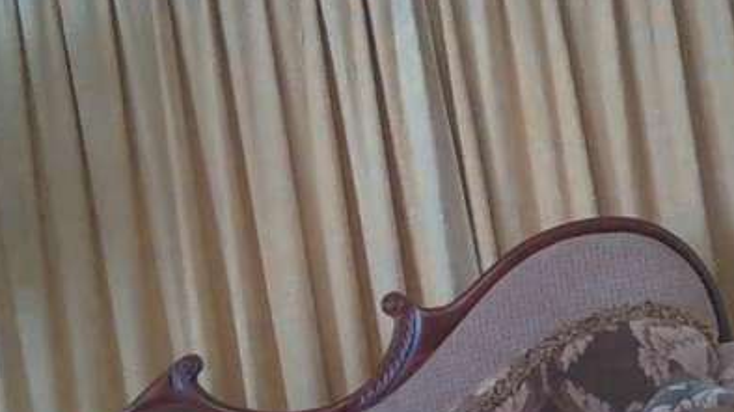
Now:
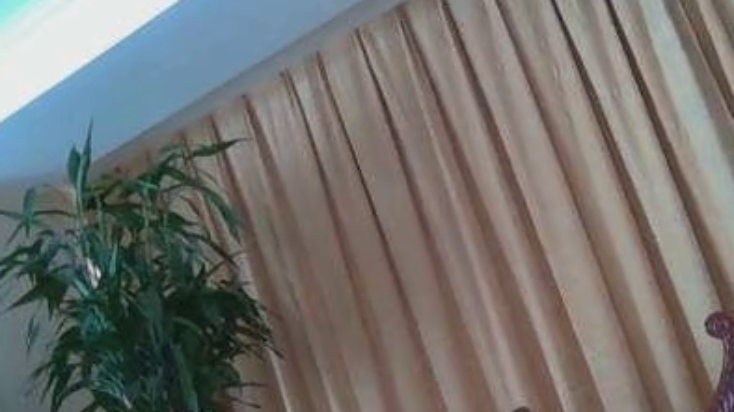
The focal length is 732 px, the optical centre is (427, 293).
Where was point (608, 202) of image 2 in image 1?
[324, 175]
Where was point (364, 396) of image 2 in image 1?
[27, 325]
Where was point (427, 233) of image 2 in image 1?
[134, 166]
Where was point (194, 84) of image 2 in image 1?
out of view
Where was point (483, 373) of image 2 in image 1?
[166, 322]
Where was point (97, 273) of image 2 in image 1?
out of view
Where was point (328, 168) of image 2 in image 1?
[34, 69]
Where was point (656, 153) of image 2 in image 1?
[377, 140]
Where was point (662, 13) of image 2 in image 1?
[408, 11]
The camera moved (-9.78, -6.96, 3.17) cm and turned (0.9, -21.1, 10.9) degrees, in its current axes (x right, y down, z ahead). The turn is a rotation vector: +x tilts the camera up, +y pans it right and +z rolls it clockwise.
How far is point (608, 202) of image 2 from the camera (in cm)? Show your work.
In image 1: (324, 175)
Lens distortion: small
Without the rotation = (324, 175) rotated by (-0.9, 21.1, -10.9) degrees = (576, 181)
Disparity in x = 576 - 608 = -32 px
Pixels from centre = 576 - 427 = 149 px
Depth = (focal length * move right - pixels from centre * move ahead) / disparity = (732 * (-9.78) - 149 * 3.17) / (-32) = (-7158.96 - 472.33) / (-32) = -7631.29 / (-32) = 238.5 cm
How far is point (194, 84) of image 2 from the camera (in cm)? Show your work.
In image 1: out of view, so can't triangulate
Estimated depth: about 256.2 cm
